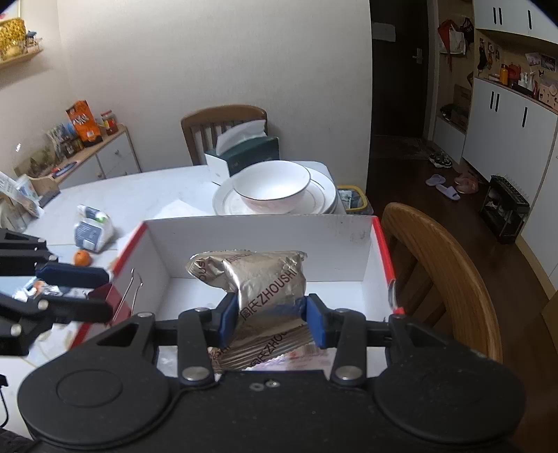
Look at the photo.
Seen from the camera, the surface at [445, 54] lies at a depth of 169.6 cm.
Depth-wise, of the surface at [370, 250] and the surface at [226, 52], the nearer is the surface at [370, 250].
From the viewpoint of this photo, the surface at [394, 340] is 7.2 cm away.
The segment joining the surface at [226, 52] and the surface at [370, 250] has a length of 113.8 cm.
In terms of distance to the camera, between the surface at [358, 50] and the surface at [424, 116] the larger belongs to the surface at [424, 116].
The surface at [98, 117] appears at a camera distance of 109.5 cm.
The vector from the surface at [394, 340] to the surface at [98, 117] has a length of 161.3 cm.
